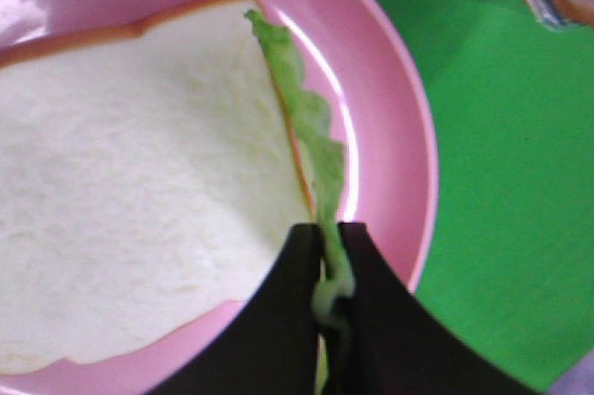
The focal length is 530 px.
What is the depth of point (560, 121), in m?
0.24
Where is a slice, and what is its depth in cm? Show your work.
Location: (142, 194)
Edges: (81, 35), (156, 338)
Apparent size = √((156 − 81)² + (338 − 35)²) = 312 px
Physical size ≈ 10.0 cm
Distance from the camera = focal length × physical size / apparent size = 530 × 10.0 / 312 = 17.0 cm
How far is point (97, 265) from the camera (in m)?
0.16
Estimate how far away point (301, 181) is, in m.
0.18
